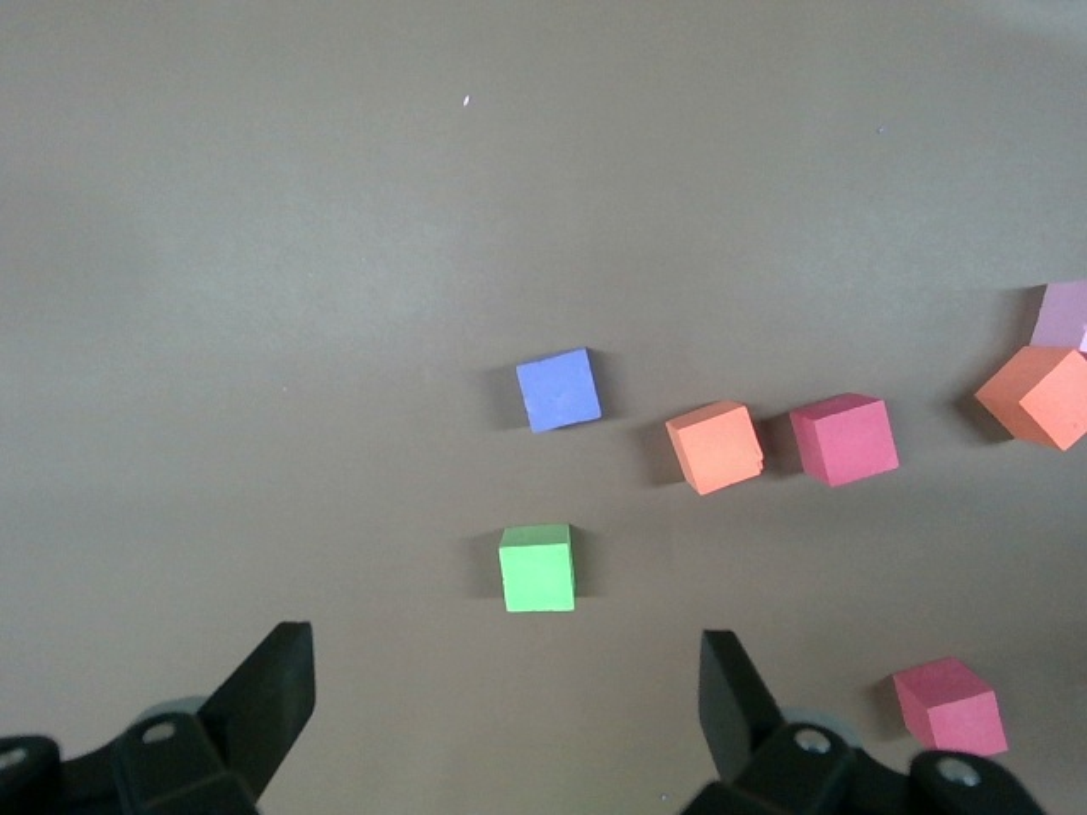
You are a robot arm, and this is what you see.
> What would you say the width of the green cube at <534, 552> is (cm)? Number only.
6.1
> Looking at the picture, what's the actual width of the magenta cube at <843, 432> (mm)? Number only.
75
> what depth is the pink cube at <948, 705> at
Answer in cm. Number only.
57.0
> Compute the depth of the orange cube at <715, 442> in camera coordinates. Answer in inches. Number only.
21.4
